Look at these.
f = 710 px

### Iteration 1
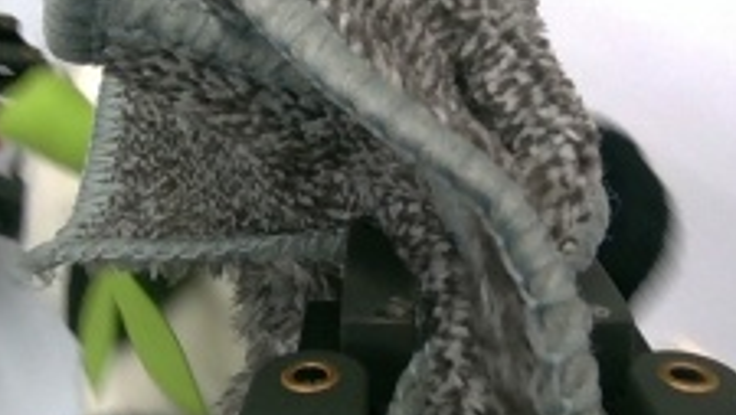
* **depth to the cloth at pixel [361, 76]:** 0.077 metres

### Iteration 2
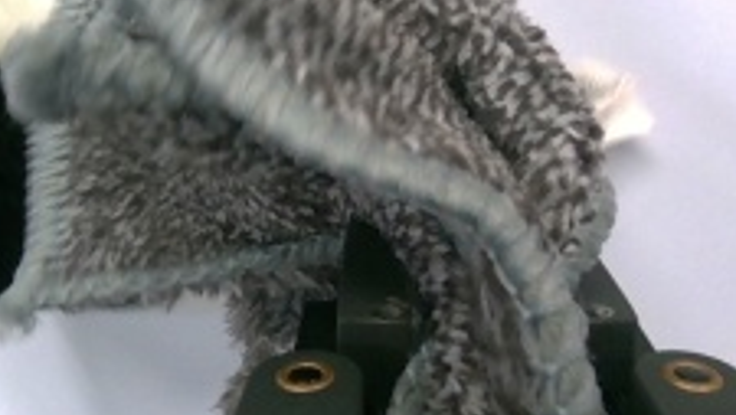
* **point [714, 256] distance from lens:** 0.174 metres
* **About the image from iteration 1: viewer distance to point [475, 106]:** 0.087 metres
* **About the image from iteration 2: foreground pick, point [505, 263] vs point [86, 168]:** Point [505, 263]
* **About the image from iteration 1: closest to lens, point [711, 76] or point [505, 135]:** Point [505, 135]
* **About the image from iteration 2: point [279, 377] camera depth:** 0.074 metres
